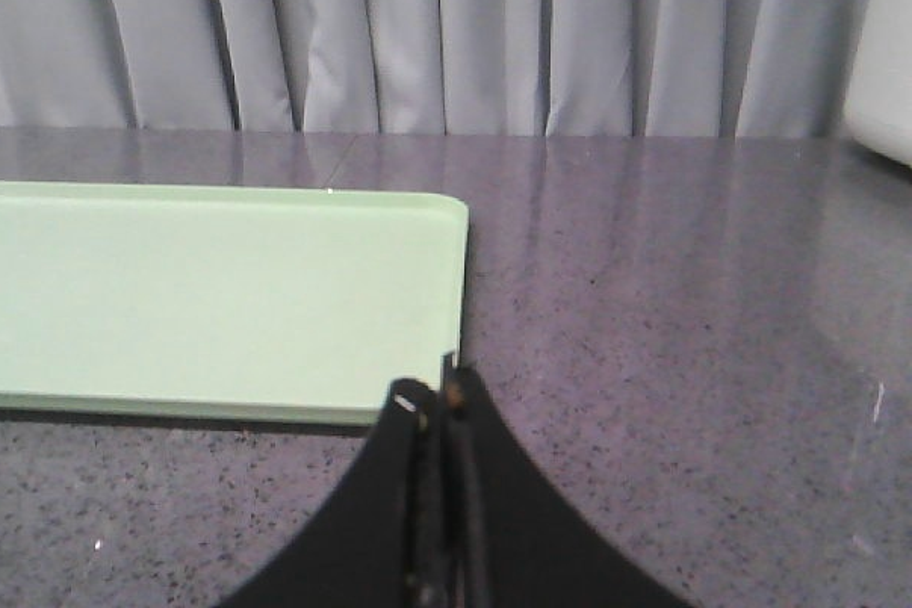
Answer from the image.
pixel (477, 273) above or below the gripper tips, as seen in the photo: above
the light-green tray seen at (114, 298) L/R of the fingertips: left
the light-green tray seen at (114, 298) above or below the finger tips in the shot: above
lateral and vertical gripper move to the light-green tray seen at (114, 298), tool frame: left 0.168 m, down 0.103 m
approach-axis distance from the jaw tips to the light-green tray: 0.257 m
